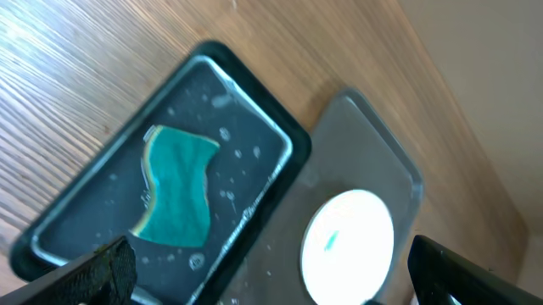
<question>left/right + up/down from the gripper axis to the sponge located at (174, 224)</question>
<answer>Left: 4.2 in; down: 5.1 in.</answer>
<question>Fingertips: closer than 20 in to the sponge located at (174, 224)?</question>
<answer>Yep.</answer>
